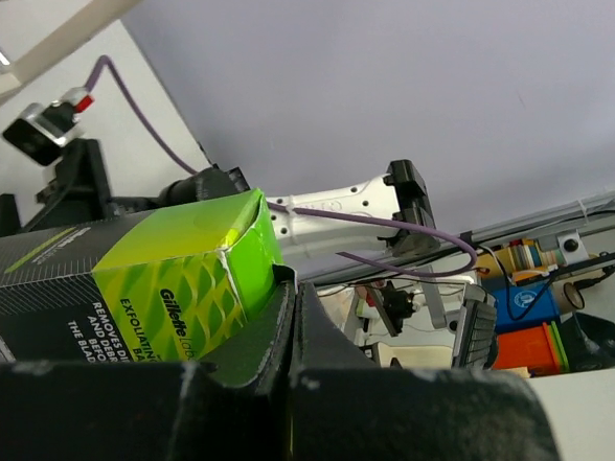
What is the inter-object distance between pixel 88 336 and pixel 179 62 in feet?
2.521

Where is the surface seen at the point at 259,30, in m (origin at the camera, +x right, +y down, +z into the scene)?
(-0.083, -0.348, 0.724)

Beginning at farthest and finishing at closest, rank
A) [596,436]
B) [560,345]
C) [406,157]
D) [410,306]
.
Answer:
1. [560,345]
2. [596,436]
3. [410,306]
4. [406,157]

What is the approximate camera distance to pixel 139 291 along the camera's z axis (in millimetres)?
122

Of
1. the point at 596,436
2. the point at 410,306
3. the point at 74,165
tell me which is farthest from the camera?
the point at 596,436

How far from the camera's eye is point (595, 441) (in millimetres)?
1850

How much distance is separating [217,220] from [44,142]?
0.299m

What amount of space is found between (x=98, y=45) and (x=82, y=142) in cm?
43.5

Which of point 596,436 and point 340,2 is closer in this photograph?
point 340,2

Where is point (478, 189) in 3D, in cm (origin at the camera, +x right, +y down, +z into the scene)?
(32.7, -7.8, 78.0)

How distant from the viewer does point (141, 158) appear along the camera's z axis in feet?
2.155

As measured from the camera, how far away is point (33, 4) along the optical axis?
1.853ft

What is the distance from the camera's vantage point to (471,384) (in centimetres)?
3.2

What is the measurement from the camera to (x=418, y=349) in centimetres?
207.7

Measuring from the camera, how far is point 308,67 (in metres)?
0.739

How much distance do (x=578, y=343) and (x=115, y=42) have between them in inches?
107.46

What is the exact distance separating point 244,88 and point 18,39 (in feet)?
1.175

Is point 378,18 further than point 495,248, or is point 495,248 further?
point 495,248

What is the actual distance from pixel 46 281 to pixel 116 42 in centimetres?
68.6

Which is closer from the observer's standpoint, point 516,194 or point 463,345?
point 463,345

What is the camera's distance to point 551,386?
2.164 metres

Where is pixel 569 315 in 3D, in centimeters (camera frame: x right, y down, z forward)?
(169.3, 54.7, 258.7)

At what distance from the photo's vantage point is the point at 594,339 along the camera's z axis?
2.327 metres
